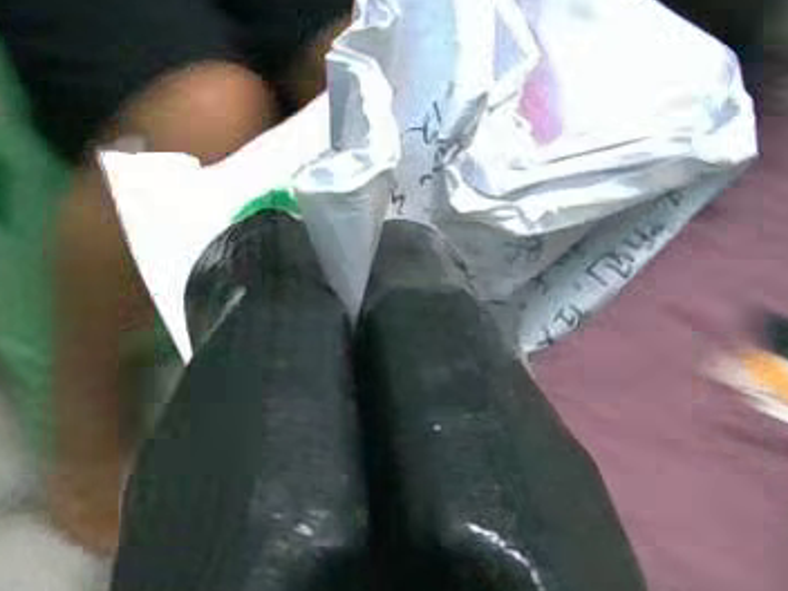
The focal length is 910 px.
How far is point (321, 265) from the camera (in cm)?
8.0
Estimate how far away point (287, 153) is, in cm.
12.6
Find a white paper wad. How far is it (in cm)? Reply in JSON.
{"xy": [518, 101], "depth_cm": 11.1}
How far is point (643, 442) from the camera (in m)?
0.558
